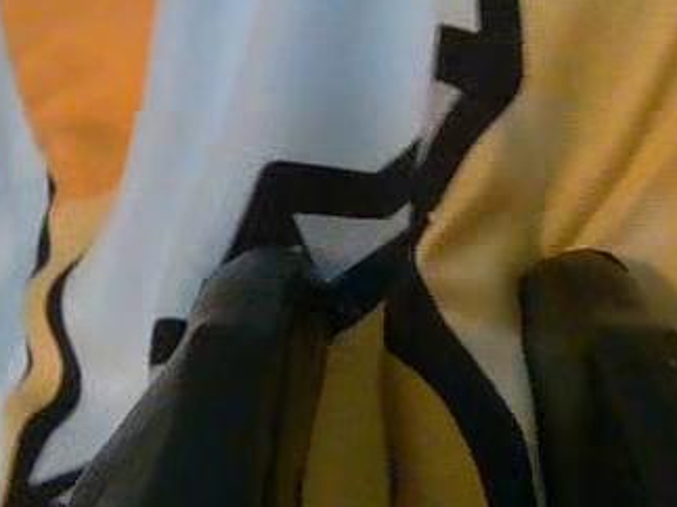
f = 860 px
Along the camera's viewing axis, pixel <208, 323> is 0.085 m out.
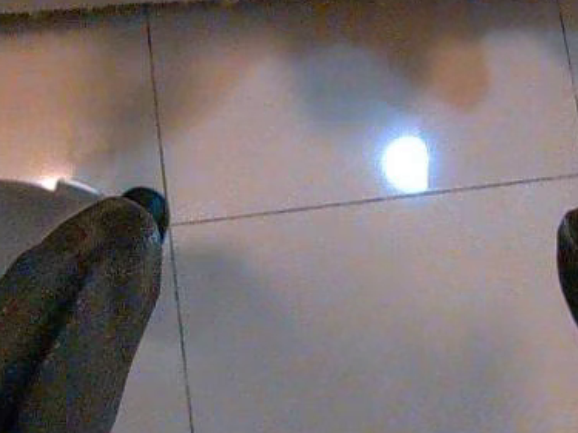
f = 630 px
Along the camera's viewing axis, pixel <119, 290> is 0.086 m out.
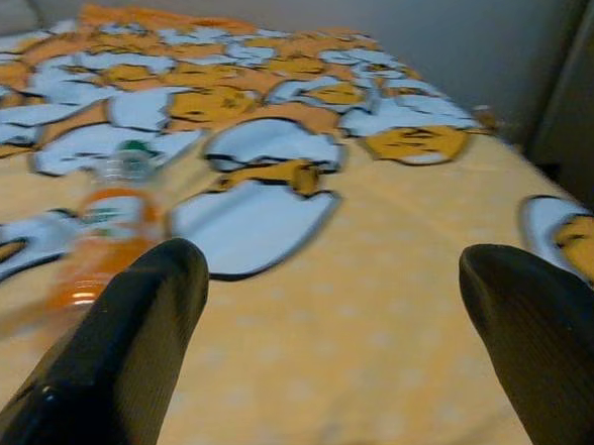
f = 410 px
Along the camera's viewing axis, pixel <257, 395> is 0.188 m out.
